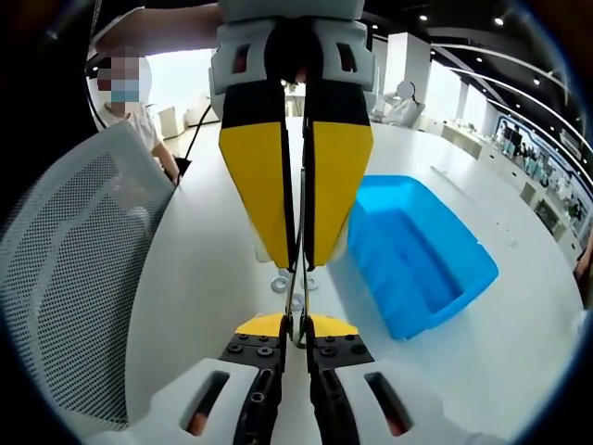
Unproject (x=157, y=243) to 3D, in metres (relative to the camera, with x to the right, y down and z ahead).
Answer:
(-0.167, 0.019, 0.187)

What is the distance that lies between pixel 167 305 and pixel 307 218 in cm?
15.7

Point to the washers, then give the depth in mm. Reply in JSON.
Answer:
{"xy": [279, 285], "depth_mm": 162}

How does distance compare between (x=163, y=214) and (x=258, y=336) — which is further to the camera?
(x=163, y=214)

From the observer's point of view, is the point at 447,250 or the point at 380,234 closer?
the point at 380,234

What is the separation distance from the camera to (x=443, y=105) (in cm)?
291.9

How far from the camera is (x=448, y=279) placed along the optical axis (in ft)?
0.53

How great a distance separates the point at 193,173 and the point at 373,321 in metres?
0.36

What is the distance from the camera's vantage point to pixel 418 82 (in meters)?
2.60

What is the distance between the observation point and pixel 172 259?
0.17 metres

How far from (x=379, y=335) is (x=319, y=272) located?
0.256 feet

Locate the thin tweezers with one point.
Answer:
(295, 298)

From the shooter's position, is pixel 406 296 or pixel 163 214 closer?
pixel 406 296

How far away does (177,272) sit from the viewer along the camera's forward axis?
0.16 metres

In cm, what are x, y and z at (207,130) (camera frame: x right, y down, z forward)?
(-176.7, -185.8, 314.6)

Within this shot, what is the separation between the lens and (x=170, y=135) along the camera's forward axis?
294.2cm

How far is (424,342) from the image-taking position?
117 millimetres

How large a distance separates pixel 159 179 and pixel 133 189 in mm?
55

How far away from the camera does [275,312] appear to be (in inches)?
5.64

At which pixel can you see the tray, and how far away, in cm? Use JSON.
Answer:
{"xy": [417, 251], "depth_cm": 19.2}
